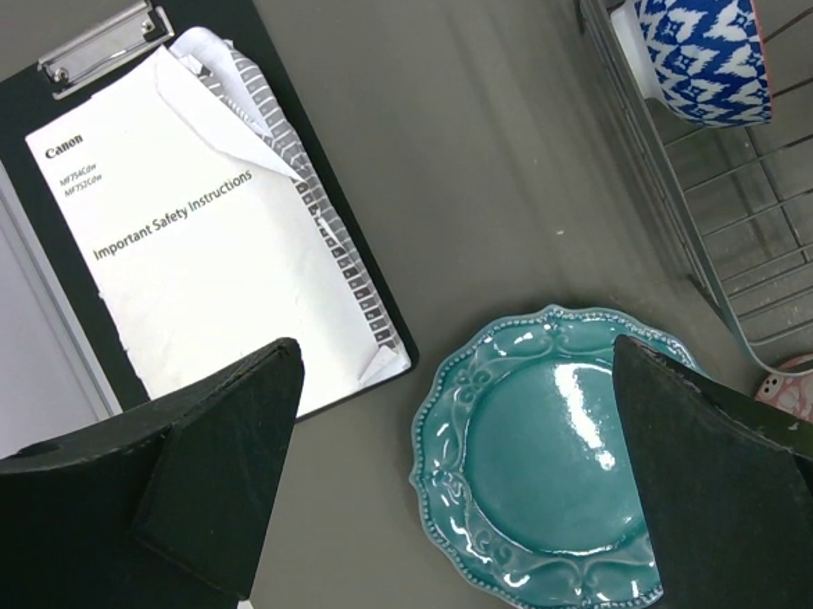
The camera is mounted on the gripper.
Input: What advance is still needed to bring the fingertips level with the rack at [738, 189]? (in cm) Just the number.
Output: 18.8
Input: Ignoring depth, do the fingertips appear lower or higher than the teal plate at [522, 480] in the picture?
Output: higher
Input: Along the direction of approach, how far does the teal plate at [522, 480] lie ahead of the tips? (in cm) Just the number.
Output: 5.0
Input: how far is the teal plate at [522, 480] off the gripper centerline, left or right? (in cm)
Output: right by 4.6
